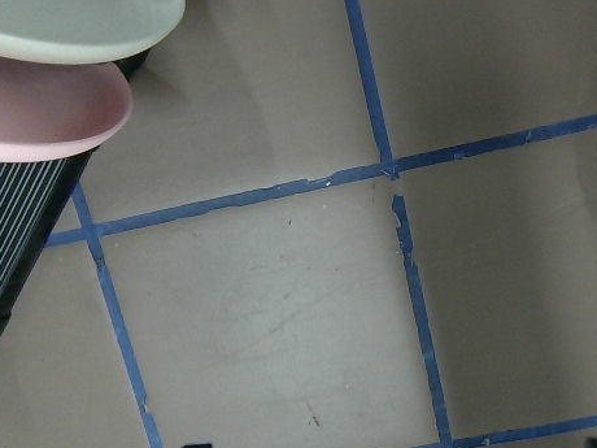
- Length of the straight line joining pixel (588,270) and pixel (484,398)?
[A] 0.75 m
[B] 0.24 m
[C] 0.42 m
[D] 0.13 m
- D
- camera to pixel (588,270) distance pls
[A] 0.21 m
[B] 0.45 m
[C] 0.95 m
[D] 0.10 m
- B
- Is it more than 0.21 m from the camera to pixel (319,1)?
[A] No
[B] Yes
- B
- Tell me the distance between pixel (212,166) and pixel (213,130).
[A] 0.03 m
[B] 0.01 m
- A
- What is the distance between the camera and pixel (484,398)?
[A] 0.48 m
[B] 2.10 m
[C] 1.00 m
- A
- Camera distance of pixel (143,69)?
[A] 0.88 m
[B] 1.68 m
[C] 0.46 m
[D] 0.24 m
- C
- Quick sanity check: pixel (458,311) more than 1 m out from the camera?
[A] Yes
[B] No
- B
